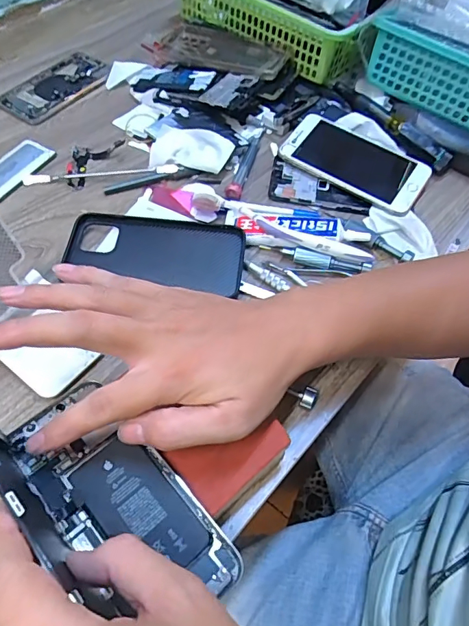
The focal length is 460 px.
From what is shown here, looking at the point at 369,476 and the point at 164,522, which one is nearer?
the point at 164,522

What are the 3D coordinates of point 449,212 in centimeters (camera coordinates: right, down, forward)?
(23.1, -10.8, 48.9)

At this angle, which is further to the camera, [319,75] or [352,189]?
[319,75]

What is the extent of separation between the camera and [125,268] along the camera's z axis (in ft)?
1.393

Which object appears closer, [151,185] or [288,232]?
[288,232]

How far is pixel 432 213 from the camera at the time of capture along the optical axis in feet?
1.600

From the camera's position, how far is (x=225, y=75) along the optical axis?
551mm

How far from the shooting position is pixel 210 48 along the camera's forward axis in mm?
600

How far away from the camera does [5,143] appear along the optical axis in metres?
0.514

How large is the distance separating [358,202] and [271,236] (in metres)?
0.114

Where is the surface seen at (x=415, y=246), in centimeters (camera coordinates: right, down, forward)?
(18.0, -6.6, 45.3)

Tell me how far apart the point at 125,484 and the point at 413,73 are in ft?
1.743

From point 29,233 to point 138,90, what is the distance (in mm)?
245

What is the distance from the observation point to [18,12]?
2.168 m

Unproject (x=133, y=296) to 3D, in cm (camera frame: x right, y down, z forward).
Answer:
(-6.4, -1.1, 28.7)

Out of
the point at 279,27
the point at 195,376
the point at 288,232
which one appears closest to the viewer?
the point at 195,376

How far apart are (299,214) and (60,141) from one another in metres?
0.289

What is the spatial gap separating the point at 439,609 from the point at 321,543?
0.486 feet

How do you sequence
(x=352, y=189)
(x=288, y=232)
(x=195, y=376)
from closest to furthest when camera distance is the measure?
(x=195, y=376) < (x=288, y=232) < (x=352, y=189)

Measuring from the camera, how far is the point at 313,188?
494 millimetres

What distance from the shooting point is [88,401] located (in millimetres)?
259

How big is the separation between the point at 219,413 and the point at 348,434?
1.110ft

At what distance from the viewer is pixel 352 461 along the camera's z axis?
53.4cm
